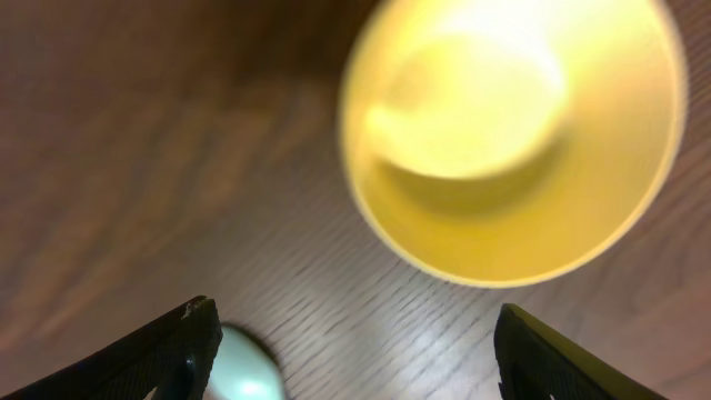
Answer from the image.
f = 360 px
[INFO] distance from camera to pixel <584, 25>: 143 mm
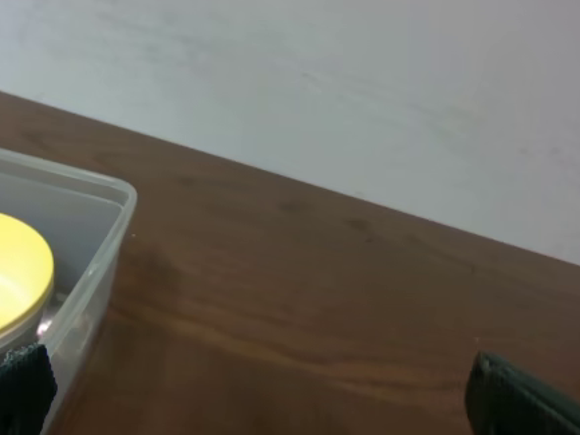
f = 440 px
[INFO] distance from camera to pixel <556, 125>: 563 mm
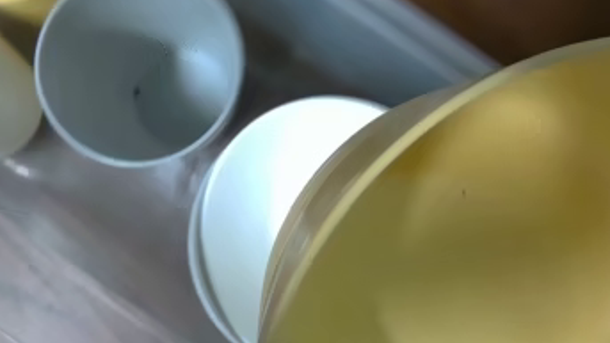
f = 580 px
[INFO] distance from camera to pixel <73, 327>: 293 mm
